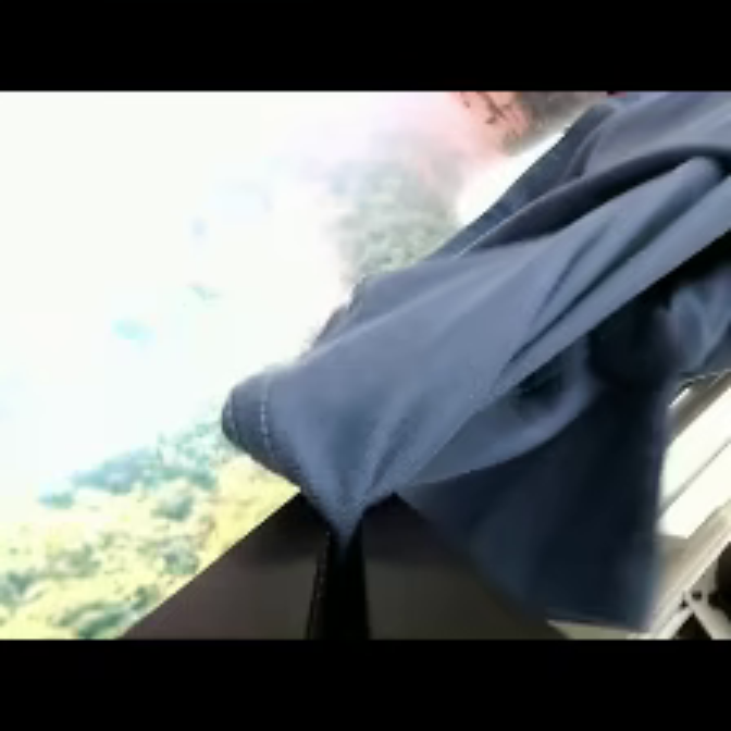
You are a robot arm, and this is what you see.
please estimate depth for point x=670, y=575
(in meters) Somewhere near 0.714 meters.
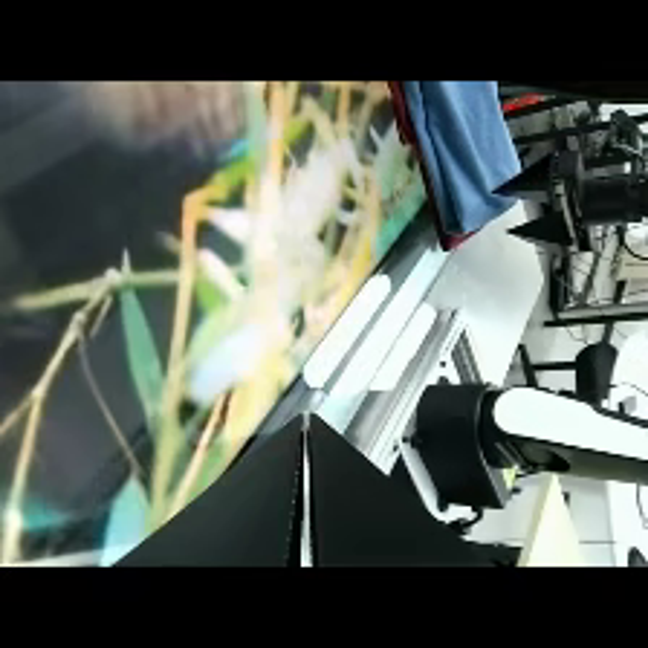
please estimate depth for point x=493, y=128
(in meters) Somewhere near 0.875 meters.
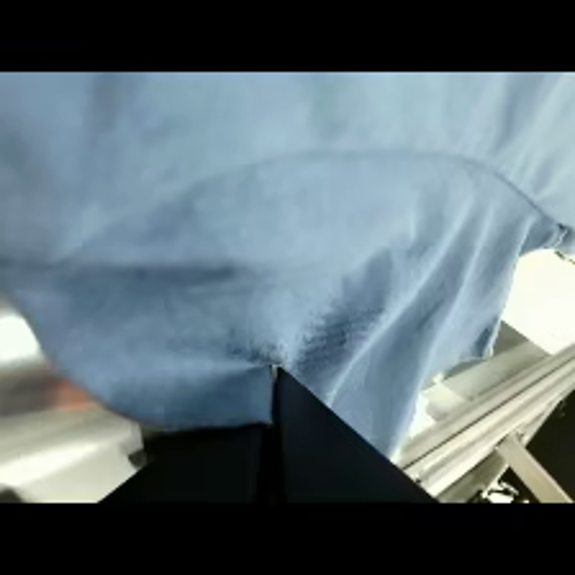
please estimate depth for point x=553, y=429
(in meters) Somewhere near 0.639 meters.
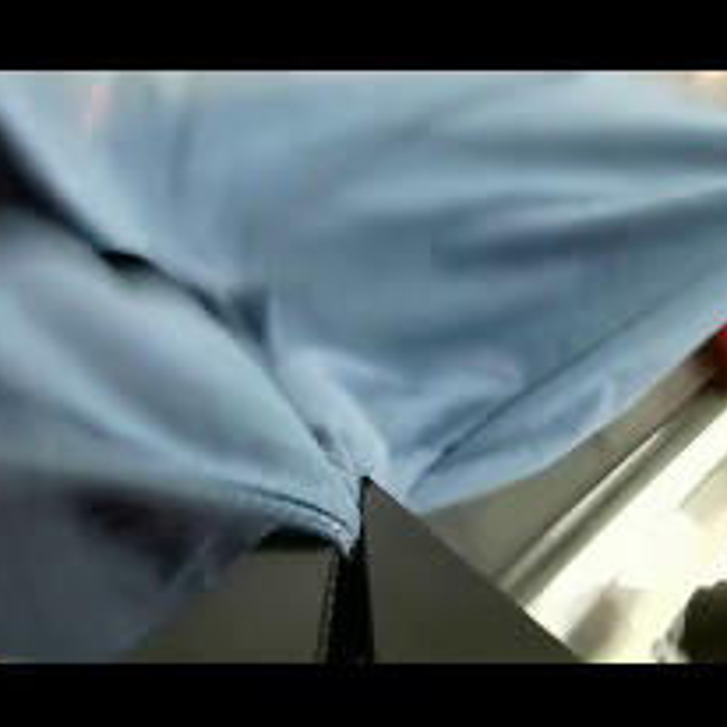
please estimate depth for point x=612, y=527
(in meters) Somewhere near 0.784 meters.
